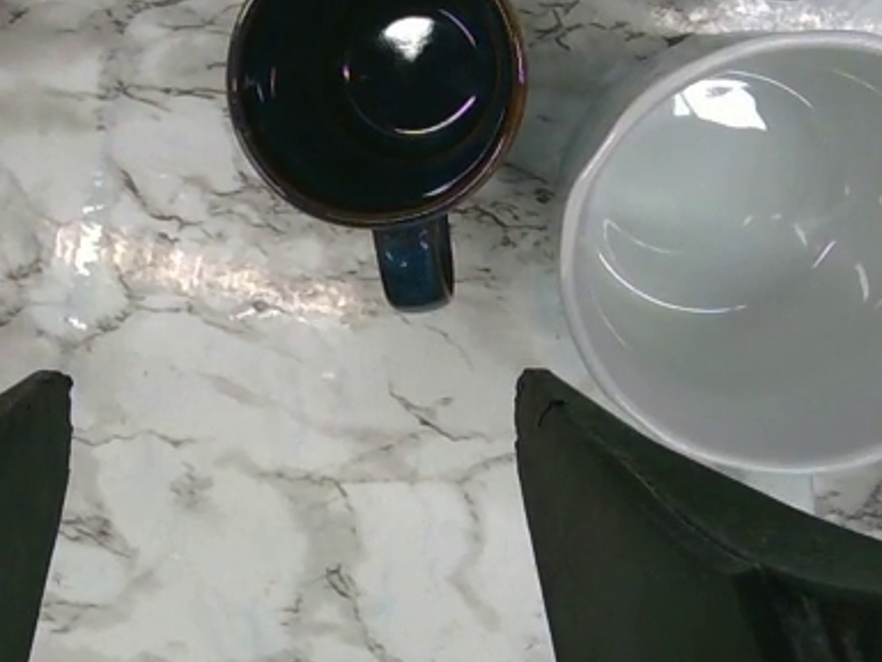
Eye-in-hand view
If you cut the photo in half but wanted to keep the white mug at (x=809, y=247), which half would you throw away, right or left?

Left

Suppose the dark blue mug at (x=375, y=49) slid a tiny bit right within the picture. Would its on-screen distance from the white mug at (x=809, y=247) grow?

No

